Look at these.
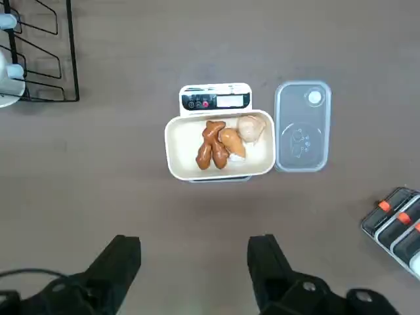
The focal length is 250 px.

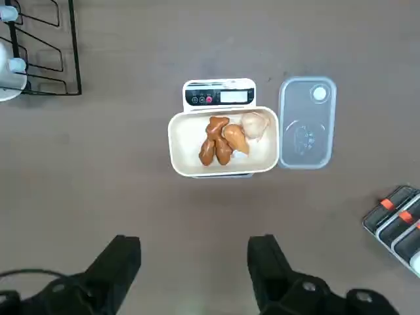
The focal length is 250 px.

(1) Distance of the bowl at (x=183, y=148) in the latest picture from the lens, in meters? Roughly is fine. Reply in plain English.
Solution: It's 0.52 m away.
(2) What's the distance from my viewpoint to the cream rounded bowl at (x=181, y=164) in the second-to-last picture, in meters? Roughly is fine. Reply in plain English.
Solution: Looks like 0.52 m.
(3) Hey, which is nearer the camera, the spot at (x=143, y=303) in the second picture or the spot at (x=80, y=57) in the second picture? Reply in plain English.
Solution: The spot at (x=80, y=57) in the second picture is closer to the camera.
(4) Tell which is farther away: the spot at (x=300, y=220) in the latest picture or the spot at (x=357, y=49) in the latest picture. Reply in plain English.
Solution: Farther: the spot at (x=300, y=220) in the latest picture
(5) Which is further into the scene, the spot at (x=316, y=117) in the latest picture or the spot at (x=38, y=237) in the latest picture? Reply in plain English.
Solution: The spot at (x=38, y=237) in the latest picture sits farther back.
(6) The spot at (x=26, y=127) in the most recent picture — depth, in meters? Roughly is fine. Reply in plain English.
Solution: It's 0.56 m away.
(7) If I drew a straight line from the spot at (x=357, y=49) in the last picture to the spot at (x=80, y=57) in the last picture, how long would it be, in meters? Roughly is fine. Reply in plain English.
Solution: I get 0.56 m.
